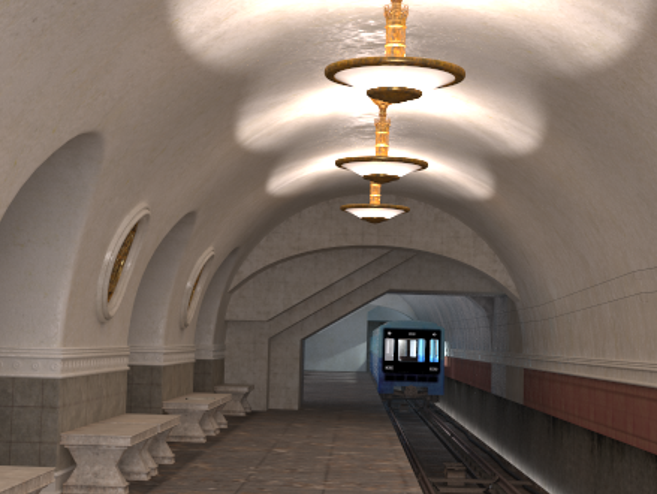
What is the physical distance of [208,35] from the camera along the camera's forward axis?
9.88 metres

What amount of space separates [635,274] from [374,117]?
3651 mm

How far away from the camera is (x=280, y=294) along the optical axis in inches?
971

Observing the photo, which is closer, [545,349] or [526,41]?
[526,41]

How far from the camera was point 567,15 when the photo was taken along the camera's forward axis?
9.62m

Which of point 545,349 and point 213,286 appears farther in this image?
point 213,286

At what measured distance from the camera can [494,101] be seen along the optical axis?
13377mm

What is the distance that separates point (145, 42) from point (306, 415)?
51.6 ft

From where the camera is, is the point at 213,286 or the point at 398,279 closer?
the point at 213,286

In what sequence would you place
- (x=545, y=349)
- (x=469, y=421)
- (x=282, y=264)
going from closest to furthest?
(x=545, y=349)
(x=282, y=264)
(x=469, y=421)

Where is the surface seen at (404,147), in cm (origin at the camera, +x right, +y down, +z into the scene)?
(103, -135, 1798)

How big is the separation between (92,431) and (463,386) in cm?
2838

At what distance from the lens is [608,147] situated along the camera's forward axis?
1220 centimetres

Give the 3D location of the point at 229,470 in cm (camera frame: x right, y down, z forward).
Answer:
(-101, 229, 1362)

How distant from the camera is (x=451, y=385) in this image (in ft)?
145

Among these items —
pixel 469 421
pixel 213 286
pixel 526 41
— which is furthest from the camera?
pixel 469 421

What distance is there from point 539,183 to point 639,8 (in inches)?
287

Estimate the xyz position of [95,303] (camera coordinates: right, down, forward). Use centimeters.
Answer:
(-219, 52, 1242)

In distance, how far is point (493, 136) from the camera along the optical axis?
1521cm

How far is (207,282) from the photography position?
2042cm

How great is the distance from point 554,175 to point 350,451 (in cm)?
432

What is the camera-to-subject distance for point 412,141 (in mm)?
17364

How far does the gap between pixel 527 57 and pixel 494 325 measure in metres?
19.0
